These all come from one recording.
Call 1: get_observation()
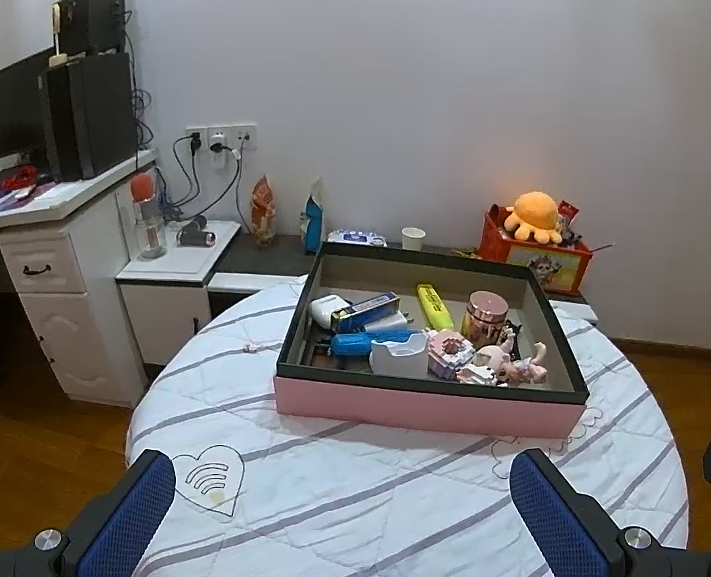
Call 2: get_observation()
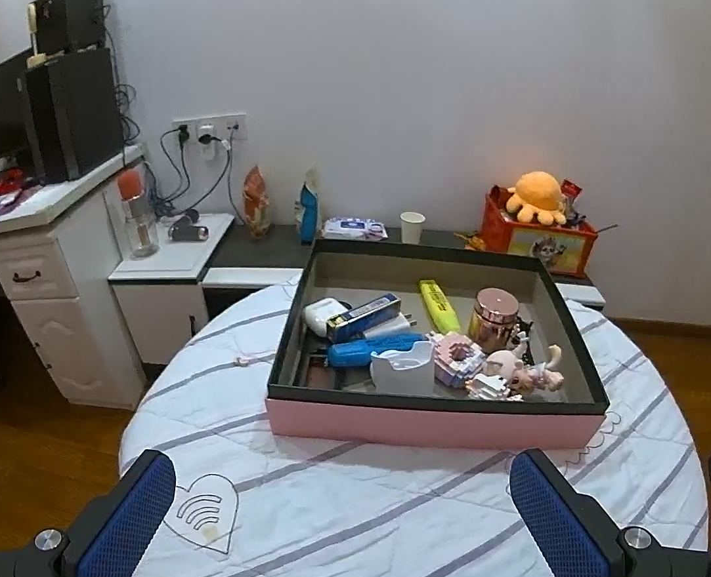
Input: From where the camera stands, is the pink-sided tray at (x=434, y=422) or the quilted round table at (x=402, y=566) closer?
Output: quilted round table
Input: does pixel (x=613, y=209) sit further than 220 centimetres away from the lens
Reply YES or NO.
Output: NO
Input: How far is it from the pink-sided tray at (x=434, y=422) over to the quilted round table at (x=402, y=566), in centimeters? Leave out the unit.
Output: 11.4
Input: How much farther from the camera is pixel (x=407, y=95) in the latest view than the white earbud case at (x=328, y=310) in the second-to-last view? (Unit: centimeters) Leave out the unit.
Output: 68.9
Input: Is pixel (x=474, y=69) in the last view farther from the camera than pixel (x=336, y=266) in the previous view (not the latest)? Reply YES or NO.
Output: YES
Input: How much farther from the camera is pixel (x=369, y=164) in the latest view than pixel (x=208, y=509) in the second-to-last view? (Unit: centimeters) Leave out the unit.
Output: 98.6
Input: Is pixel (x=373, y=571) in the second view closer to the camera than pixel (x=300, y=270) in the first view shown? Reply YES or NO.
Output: YES
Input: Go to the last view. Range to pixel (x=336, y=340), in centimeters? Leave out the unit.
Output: 37.0
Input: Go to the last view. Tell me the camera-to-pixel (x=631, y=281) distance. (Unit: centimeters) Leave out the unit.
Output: 142.3
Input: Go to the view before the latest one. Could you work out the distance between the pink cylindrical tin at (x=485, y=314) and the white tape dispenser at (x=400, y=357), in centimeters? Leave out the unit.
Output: 12.1
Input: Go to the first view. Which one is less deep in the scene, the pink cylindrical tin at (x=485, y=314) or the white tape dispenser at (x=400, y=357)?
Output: white tape dispenser
